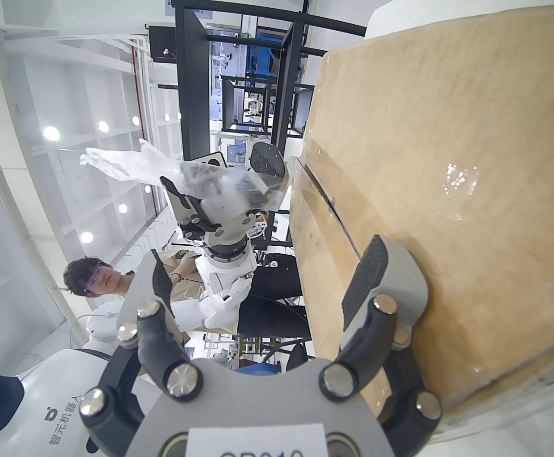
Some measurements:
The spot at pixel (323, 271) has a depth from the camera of 18.8 cm.
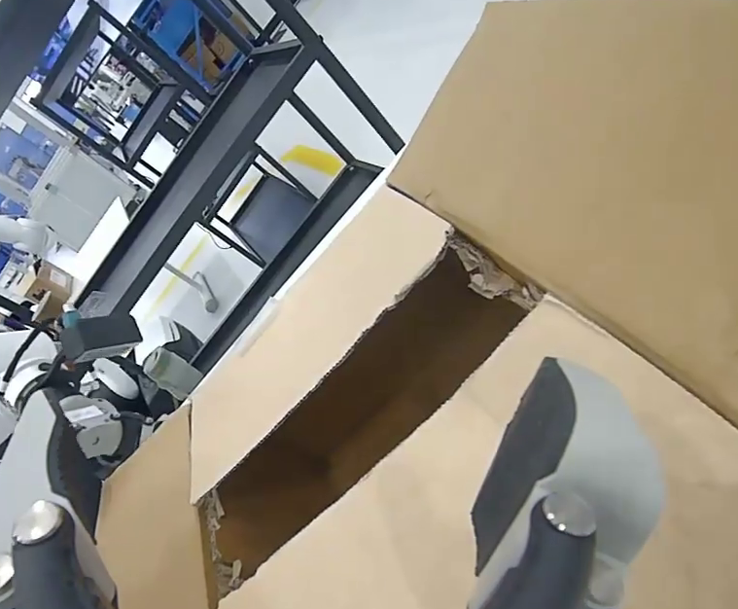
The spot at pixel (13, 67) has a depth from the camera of 68.5 cm.
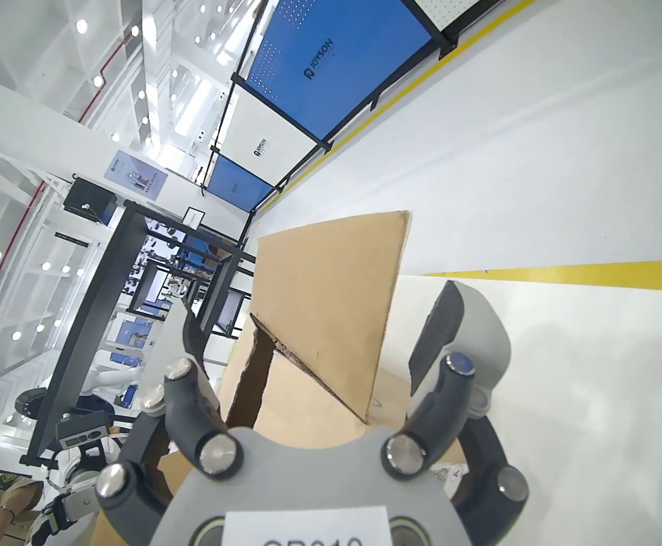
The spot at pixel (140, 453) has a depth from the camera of 6.5 cm.
